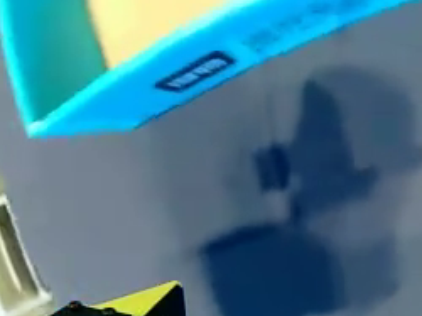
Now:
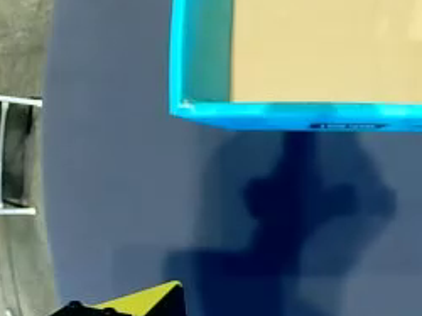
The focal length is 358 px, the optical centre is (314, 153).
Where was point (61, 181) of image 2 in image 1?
[38, 239]
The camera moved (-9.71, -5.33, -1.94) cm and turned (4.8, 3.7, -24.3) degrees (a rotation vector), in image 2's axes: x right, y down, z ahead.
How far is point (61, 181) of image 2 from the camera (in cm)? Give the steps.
Match in image 1: (38, 239)
Lens distortion: too large to triangulate
Depth by eye ≈ 33.0 cm
